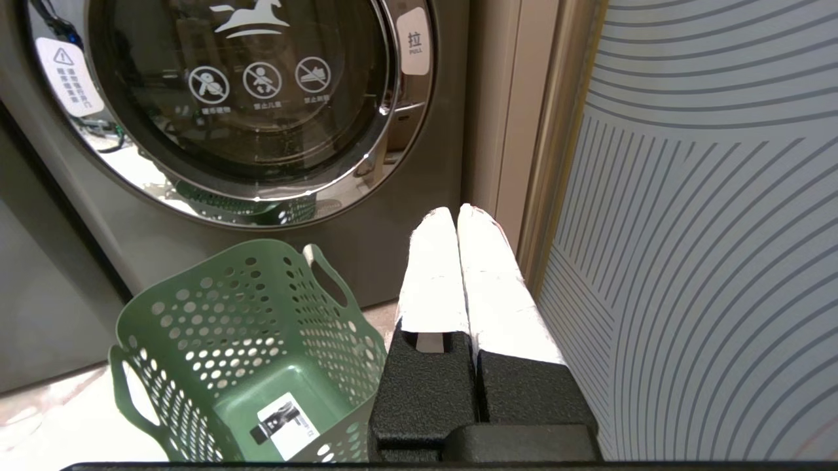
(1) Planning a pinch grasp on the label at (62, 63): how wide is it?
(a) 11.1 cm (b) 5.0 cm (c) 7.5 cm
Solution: b
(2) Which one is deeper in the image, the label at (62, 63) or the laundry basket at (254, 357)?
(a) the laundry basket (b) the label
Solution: a
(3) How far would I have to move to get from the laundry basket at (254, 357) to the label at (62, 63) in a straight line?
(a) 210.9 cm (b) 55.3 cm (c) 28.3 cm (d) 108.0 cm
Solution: b
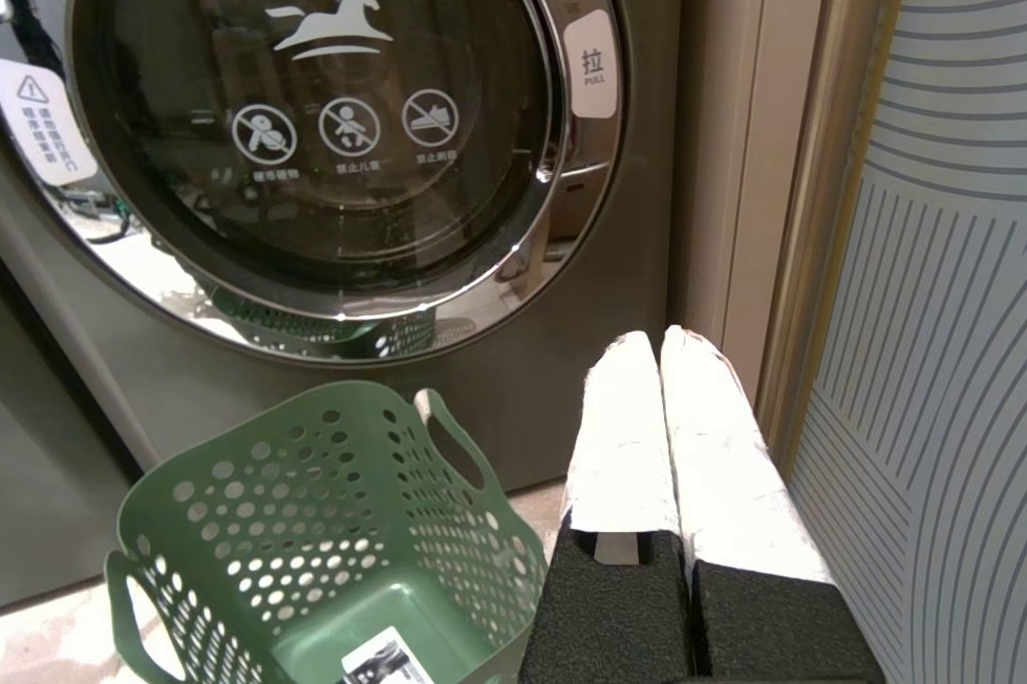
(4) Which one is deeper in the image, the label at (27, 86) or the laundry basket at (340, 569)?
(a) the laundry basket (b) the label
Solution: a
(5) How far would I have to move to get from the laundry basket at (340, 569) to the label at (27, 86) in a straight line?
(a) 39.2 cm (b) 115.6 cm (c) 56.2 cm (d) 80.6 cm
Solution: c
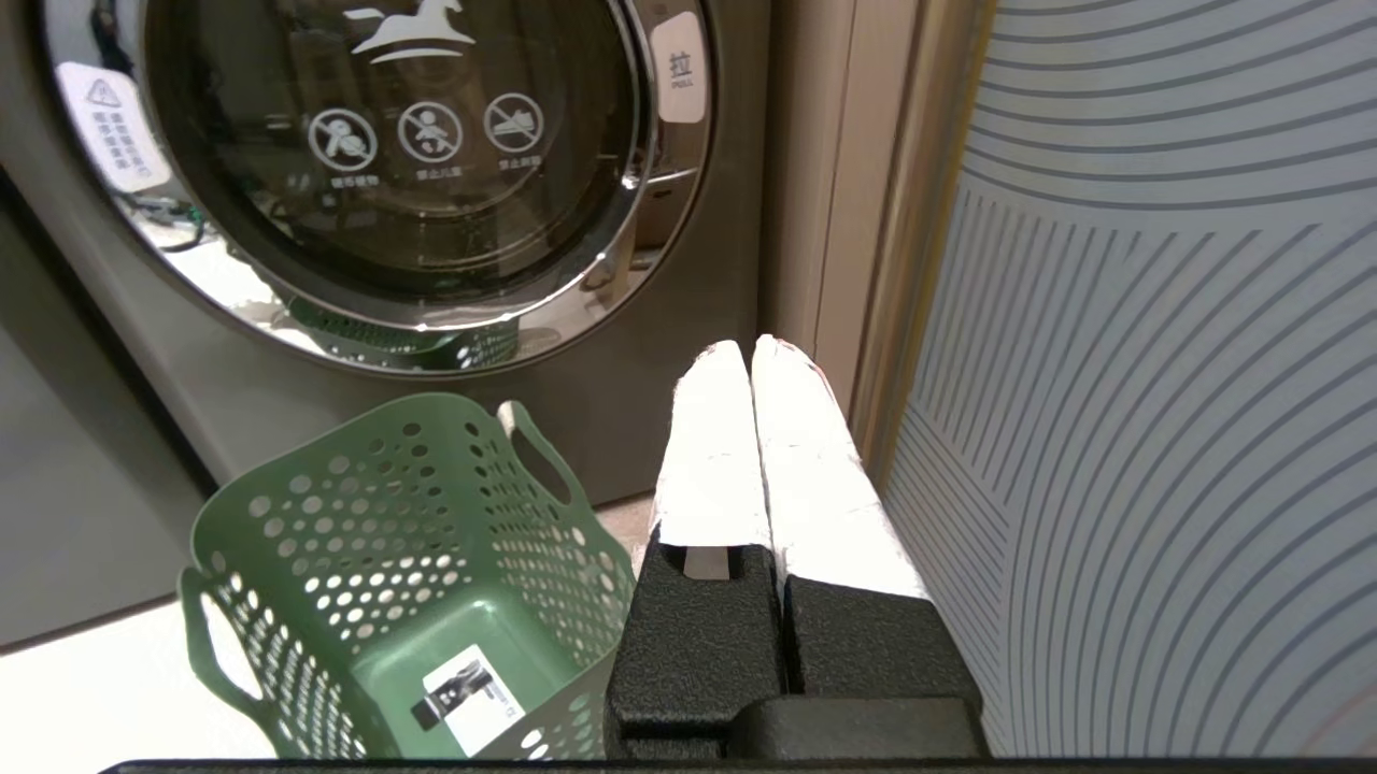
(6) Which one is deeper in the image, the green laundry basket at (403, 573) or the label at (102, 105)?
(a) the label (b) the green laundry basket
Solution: b
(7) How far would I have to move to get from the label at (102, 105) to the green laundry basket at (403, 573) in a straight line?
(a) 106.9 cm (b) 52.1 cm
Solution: b
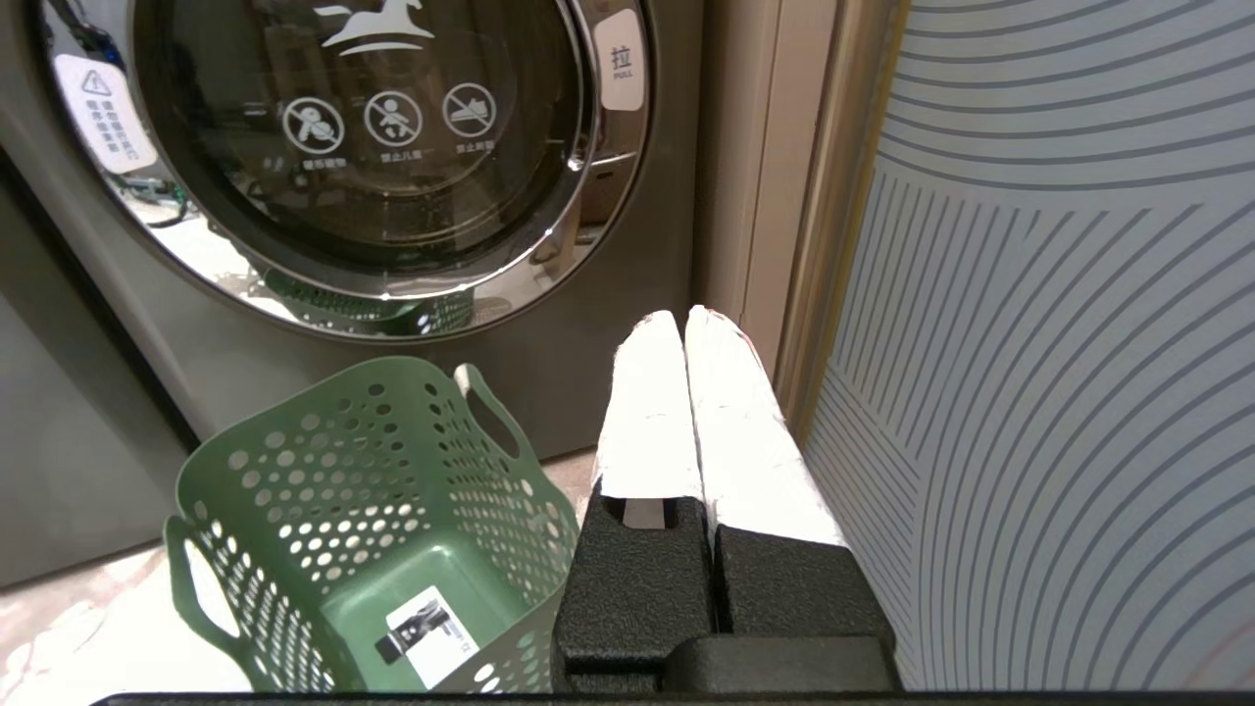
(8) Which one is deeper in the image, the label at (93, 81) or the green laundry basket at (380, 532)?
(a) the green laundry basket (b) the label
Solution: a
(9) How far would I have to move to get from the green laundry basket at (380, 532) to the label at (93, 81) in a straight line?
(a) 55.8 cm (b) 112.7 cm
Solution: a
